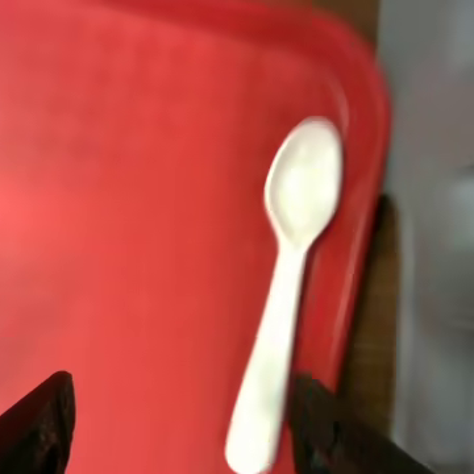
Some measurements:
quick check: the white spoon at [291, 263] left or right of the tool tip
Right
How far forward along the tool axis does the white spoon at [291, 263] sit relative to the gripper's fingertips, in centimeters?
Approx. 9.6 cm
